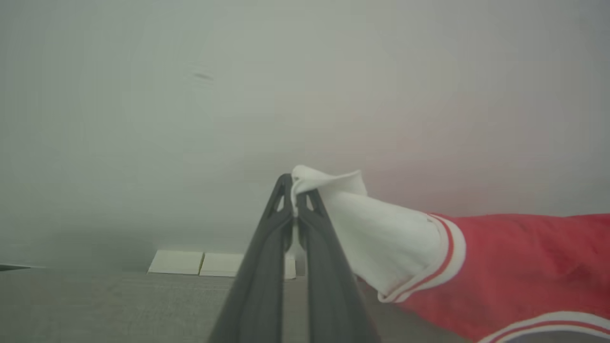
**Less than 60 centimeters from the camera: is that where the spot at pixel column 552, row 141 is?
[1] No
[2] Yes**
2

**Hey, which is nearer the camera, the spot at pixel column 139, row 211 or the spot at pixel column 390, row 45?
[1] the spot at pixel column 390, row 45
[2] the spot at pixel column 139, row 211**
1

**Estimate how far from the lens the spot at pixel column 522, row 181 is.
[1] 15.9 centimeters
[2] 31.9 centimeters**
2

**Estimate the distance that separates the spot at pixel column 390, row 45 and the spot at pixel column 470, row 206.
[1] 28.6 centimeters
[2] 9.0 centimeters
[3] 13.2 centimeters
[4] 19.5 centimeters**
1

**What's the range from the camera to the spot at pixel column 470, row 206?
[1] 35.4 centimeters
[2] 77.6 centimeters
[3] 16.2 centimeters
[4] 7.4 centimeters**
1

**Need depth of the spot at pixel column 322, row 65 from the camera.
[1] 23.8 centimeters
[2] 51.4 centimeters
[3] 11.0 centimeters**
1

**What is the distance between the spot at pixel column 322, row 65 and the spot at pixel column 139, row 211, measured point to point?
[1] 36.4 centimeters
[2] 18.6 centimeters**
1

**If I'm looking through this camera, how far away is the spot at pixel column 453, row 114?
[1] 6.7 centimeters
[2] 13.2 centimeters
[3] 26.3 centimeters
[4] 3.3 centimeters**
3

